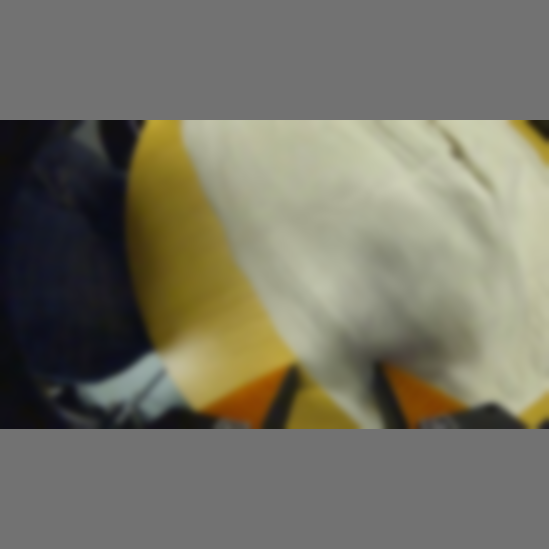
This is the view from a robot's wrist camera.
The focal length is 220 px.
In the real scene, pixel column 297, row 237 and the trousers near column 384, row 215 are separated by 6.0 cm, point to point.
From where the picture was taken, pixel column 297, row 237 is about 14.2 cm away.
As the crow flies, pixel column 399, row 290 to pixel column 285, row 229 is 8.8 cm.
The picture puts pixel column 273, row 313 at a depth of 14.8 cm.
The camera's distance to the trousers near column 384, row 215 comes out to 12.7 cm.
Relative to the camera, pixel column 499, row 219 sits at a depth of 9.5 cm.
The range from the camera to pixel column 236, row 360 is 15.2 cm.
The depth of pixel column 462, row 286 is 10.8 cm.
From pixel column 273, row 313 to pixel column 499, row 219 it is 19.3 cm.
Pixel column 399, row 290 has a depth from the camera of 12.2 cm.
